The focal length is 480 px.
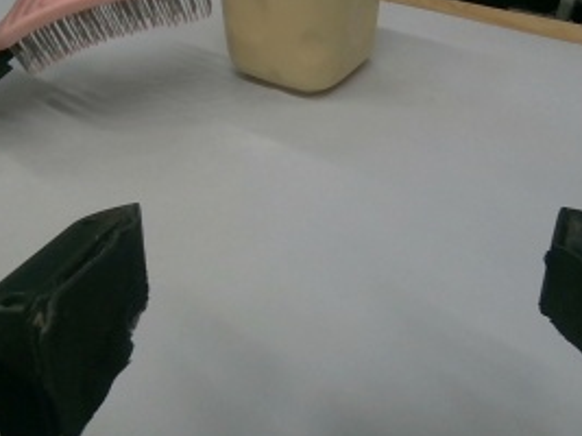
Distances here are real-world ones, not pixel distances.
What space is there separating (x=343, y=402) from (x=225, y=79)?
0.774ft

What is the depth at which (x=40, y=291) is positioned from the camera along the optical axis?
63 mm

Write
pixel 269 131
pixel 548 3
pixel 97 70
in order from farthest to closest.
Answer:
pixel 548 3, pixel 97 70, pixel 269 131

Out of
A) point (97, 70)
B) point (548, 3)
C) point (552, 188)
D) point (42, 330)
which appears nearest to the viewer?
point (42, 330)

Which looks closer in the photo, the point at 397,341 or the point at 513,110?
the point at 397,341

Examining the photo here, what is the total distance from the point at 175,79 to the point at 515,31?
265mm

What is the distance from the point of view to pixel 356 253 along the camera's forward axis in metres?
0.204

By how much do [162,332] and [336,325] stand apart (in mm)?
65

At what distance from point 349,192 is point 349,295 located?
6.2 cm

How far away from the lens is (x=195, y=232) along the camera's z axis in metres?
0.217

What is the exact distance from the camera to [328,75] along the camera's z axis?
0.289m

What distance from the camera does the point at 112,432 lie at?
15.2cm

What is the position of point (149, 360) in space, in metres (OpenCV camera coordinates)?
(-0.050, 0.051, 0.170)

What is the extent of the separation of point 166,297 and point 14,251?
0.257ft

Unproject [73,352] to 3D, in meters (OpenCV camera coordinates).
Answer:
(-0.031, 0.019, 0.068)

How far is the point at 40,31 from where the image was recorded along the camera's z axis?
24.3 centimetres

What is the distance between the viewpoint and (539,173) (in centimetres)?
23.7

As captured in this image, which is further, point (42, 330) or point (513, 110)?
point (513, 110)

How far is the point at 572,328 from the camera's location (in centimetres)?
8.5

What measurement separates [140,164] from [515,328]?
0.639 ft

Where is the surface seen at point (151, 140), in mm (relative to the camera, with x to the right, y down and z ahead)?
(-80, -44, 271)

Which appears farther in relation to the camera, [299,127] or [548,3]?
[548,3]

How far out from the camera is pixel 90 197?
0.777ft
